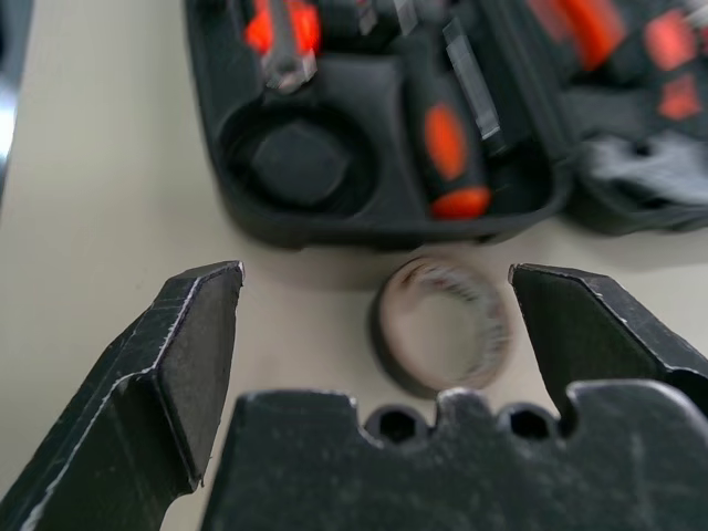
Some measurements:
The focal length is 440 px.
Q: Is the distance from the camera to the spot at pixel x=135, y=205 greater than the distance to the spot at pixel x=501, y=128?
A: Nope.
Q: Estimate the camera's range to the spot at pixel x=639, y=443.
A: Around 0.046 m.
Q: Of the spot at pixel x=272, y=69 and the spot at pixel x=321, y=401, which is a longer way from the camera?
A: The spot at pixel x=272, y=69.
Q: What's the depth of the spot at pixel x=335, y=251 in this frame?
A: Around 0.169 m.
